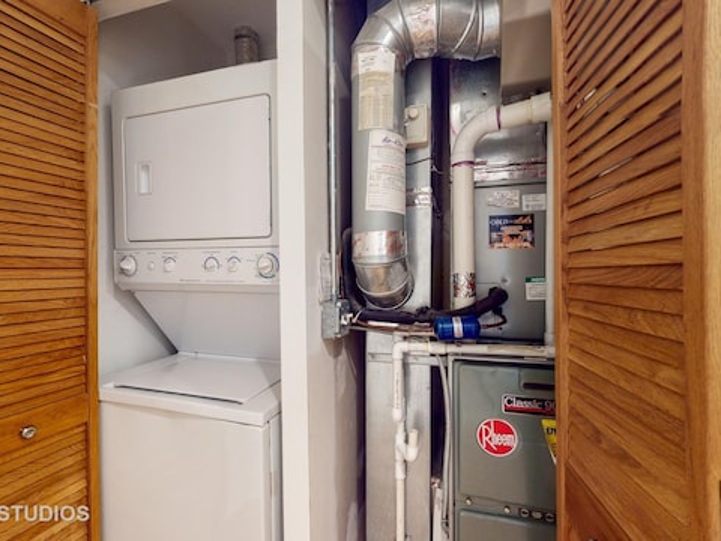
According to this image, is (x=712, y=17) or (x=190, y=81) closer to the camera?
(x=712, y=17)

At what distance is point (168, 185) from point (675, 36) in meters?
1.61

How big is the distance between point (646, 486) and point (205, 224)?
151cm

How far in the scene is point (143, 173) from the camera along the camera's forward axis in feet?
5.34

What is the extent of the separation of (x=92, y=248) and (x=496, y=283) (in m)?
1.57

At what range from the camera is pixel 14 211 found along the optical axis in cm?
121

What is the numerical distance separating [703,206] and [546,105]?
0.96 m

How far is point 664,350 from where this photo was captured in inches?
23.7

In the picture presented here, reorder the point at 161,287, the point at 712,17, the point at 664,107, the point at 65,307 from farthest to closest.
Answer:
the point at 161,287 > the point at 65,307 > the point at 664,107 > the point at 712,17

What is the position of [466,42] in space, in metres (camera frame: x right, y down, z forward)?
(0.39, -0.84, 1.43)

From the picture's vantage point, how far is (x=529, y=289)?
150 cm

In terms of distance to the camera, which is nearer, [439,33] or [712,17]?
[712,17]

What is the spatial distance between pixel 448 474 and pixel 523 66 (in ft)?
4.84

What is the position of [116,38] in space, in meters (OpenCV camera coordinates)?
(-1.12, -1.06, 1.74)

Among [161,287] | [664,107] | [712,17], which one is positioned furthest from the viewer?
[161,287]

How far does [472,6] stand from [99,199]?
5.59 feet

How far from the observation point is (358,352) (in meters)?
1.81

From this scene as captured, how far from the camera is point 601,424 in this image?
2.53 feet

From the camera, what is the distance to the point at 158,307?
1779 mm

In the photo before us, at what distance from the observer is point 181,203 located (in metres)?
1.56

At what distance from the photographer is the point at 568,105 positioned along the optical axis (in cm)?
91

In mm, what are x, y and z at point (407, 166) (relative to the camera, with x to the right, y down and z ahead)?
(200, -445, 1636)

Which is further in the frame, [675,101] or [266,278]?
[266,278]
